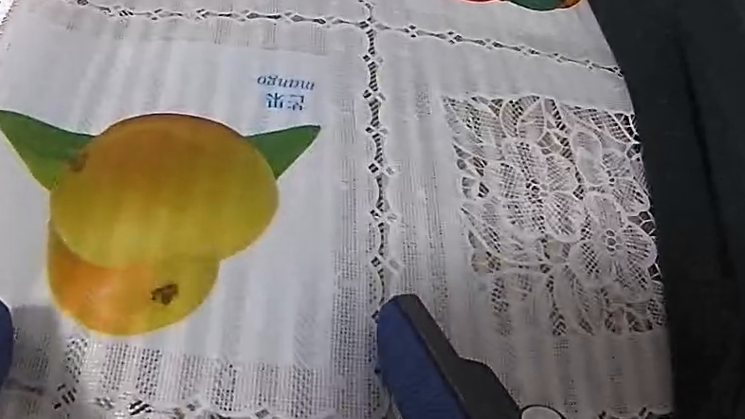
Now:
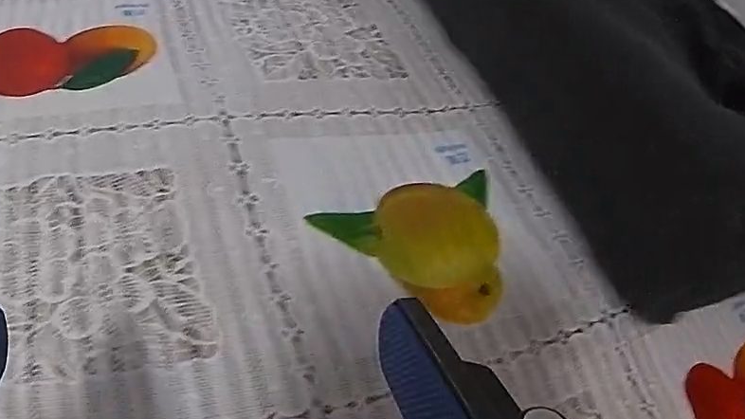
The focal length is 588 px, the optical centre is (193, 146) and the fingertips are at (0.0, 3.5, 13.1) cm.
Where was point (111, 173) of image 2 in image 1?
[592, 107]
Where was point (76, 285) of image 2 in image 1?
[586, 226]
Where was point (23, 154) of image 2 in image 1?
[500, 63]
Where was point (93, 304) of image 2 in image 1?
[605, 251]
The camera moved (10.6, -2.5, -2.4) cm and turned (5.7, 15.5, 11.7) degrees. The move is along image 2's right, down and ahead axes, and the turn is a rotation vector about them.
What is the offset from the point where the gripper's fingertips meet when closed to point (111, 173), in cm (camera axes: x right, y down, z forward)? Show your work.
Same point in image 1: (592, 107)
Lens distortion: too large to triangulate
Depth ~ 21.0 cm
Right of the camera = (x - centre x) * depth / focal length = (111 - 193) * 21.0 / 588 = -2.9 cm
Down from the camera = (y - centre y) * depth / focal length = (173 - 146) * 21.0 / 588 = 1.0 cm
From the fingertips = (right, down, depth) - fingertips = (-2.9, 1.0, 21.0) - (0.0, 3.5, 13.1) = (-2.9, -2.5, 7.9) cm
Between the fingers? no
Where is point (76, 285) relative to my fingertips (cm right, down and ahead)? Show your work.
Same point in image 1: (586, 226)
Lens distortion: too large to triangulate
Depth ~ 17.6 cm
Right of the camera ~ -3.6 cm
Down from the camera ~ 4.3 cm
From the fingertips = (right, down, depth) - fingertips = (-3.6, 4.3, 17.6) - (0.0, 3.5, 13.1) = (-3.6, 0.8, 4.5) cm
Between the fingers? no
